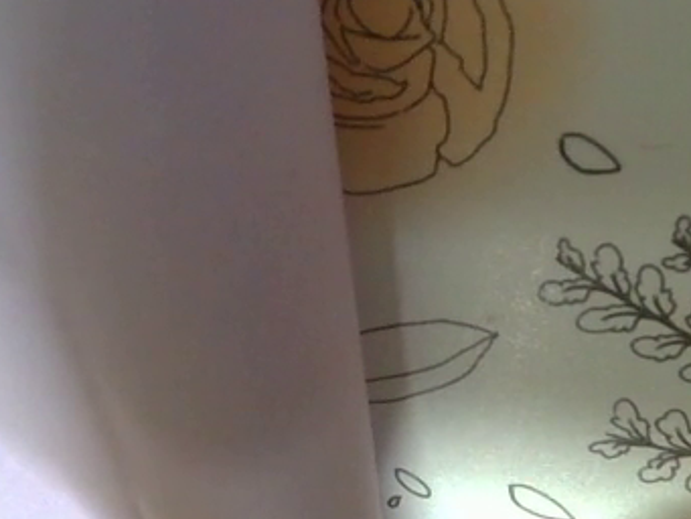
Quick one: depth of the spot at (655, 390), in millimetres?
65

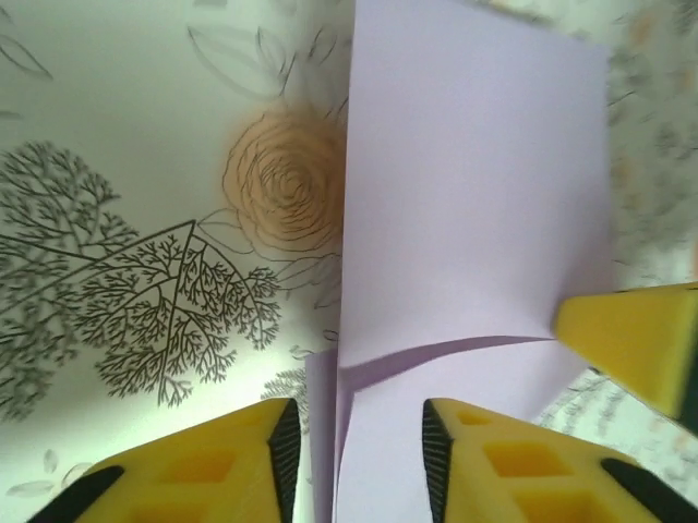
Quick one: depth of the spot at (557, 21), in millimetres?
163

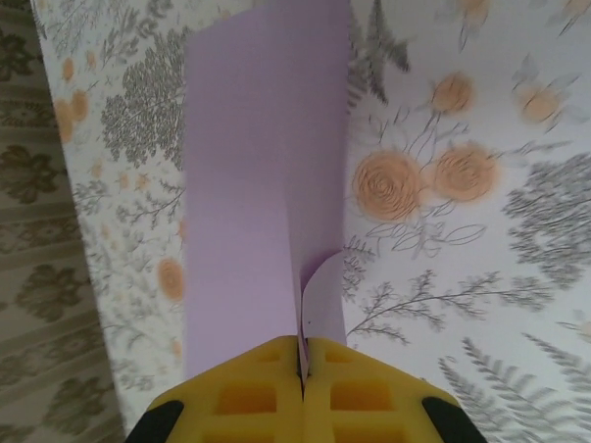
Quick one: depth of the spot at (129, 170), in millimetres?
350

